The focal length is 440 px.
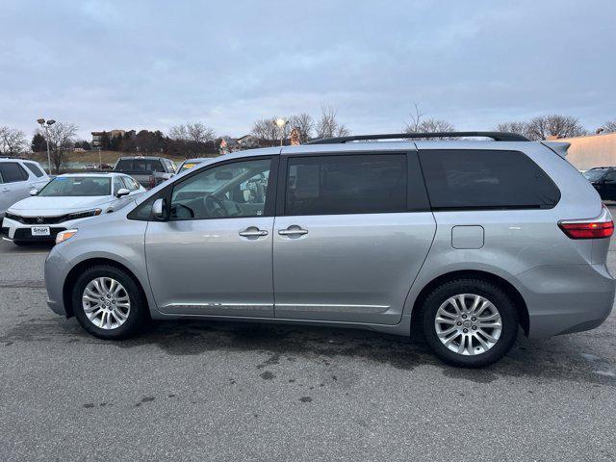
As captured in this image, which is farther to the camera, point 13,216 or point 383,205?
point 13,216

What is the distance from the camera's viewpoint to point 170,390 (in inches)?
127

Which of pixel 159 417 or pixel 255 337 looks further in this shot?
pixel 255 337

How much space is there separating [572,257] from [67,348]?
4257mm

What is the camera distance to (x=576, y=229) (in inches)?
129

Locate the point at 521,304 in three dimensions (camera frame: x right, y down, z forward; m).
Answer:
(1.67, 0.58, 3.48)

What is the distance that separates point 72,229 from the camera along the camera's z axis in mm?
4145

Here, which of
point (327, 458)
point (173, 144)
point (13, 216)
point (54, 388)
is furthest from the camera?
point (173, 144)

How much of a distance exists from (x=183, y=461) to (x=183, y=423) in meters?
0.37

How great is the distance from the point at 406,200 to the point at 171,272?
2.09 meters

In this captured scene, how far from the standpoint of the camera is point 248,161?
156 inches

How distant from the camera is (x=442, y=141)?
12.4 feet

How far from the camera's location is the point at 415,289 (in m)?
3.52

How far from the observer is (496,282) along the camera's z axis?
11.4 ft

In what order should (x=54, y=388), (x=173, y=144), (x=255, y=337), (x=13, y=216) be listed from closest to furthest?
(x=54, y=388), (x=255, y=337), (x=13, y=216), (x=173, y=144)

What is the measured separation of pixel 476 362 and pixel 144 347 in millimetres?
2849

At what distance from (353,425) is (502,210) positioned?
195cm

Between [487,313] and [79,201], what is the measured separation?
807cm

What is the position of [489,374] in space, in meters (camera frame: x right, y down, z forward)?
(1.42, 1.13, 3.48)

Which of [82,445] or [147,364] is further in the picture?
[147,364]

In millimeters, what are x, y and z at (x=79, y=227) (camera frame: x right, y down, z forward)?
(-2132, -31, 4137)

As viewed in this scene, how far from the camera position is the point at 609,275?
3.36 m

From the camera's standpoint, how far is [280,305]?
3756 mm
